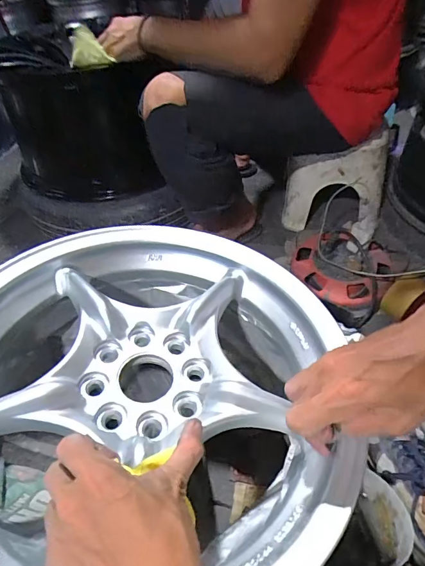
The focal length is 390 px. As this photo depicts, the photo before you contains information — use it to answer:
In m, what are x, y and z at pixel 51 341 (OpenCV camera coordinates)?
(-0.212, 0.078, 0.513)

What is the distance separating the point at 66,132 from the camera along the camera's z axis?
2.786 ft

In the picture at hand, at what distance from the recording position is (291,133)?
2.404ft

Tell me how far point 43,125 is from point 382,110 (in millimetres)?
702

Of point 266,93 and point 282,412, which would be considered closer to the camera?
point 282,412

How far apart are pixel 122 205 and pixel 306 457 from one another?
680 mm

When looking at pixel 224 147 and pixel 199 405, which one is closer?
pixel 199 405

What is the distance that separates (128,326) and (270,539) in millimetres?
235

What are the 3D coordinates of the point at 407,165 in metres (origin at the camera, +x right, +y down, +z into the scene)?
(0.492, -0.298, 0.981)

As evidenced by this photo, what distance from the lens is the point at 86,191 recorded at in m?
0.87

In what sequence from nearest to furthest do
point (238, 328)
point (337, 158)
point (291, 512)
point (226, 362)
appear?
1. point (291, 512)
2. point (226, 362)
3. point (238, 328)
4. point (337, 158)

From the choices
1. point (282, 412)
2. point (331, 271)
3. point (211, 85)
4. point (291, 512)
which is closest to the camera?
point (291, 512)

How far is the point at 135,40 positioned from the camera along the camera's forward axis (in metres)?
0.64

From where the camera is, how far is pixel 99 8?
62.69 inches

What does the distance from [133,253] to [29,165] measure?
637mm

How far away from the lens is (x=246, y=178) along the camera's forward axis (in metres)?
1.10

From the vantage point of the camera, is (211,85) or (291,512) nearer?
(291,512)

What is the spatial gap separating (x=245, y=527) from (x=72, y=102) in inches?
31.27

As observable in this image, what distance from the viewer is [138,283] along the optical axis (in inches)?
20.28

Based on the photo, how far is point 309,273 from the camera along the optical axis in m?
0.79

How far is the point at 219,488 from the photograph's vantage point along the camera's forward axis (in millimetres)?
599

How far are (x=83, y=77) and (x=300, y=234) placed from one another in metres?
0.58

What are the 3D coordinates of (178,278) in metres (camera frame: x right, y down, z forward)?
(-0.046, -0.006, 0.517)
